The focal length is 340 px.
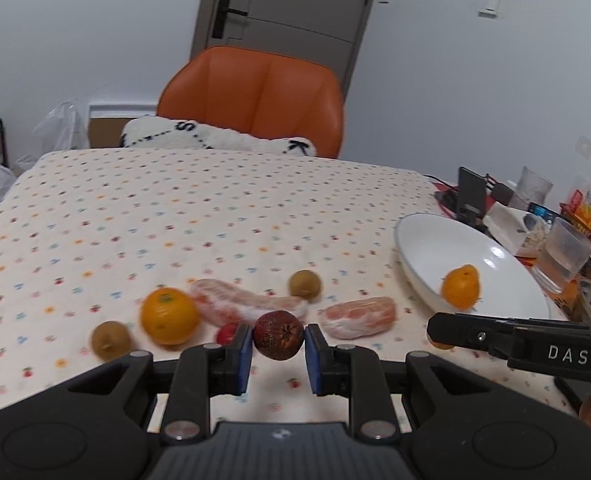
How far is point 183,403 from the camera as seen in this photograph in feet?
0.217

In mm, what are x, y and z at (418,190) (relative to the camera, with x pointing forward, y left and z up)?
(591, -230, 94)

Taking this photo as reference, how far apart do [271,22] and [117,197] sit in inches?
59.20

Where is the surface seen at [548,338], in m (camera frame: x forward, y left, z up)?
(0.105, -0.106, -0.039)

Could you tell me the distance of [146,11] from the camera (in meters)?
1.179

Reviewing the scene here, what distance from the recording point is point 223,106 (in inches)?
31.78

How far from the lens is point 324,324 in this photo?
0.248 meters

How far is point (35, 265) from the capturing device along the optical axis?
0.724 feet

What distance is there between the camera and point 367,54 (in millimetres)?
1577

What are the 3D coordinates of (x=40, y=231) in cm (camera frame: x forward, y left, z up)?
(25.6, 24.7, 1.1)

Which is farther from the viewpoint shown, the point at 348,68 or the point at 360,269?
the point at 348,68

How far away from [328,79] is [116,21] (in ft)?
3.822

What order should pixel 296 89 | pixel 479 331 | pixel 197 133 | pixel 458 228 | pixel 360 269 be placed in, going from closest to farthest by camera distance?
1. pixel 479 331
2. pixel 360 269
3. pixel 458 228
4. pixel 197 133
5. pixel 296 89

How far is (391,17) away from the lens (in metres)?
1.364

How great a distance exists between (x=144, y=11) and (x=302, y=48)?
829mm

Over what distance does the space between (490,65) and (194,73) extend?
3.213ft

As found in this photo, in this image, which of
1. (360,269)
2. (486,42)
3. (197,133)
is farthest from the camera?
(486,42)

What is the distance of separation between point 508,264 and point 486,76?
0.937 metres

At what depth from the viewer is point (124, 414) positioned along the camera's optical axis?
0.058 meters

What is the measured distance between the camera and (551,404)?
0.223m

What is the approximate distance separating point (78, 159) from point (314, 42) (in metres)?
1.538

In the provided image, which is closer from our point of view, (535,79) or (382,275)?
(382,275)
